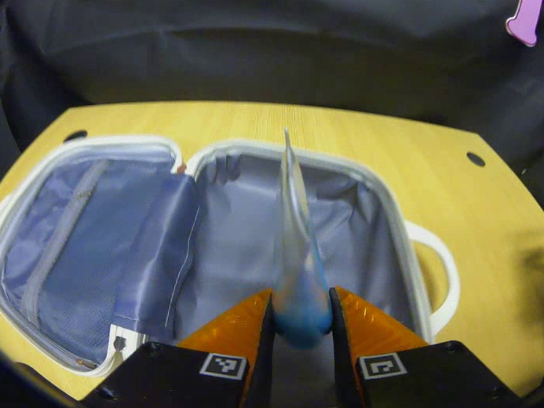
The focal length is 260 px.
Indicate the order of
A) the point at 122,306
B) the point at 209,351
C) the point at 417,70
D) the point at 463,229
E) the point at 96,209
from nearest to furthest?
the point at 209,351 → the point at 122,306 → the point at 96,209 → the point at 463,229 → the point at 417,70

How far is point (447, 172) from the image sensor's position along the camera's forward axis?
0.38 metres

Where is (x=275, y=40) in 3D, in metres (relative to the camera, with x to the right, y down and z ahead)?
(-0.007, -0.325, 0.352)

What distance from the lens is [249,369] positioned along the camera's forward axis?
0.07m

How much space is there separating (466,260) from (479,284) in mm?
44

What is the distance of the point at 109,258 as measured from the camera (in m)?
0.18

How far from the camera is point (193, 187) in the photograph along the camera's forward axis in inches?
9.01

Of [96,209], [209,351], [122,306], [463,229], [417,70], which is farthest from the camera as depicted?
[417,70]

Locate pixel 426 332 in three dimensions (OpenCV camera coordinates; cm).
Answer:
(10.9, 11.3, 13.6)

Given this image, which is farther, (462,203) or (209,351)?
(462,203)

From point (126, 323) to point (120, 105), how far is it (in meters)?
0.50

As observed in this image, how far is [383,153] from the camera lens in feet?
1.31

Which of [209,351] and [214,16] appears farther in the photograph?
[214,16]

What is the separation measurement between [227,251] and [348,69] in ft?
1.39

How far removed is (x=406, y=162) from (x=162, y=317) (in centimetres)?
43.2

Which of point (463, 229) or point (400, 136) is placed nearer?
point (463, 229)

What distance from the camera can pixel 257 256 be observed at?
0.810 feet

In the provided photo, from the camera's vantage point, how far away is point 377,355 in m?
0.07

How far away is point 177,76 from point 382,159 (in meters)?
0.43

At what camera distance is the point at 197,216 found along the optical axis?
9.21 inches

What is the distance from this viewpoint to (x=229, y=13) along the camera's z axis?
0.30 m

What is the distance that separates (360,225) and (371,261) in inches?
2.09

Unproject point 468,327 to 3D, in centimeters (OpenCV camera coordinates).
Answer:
(21.6, 17.3, 18.7)
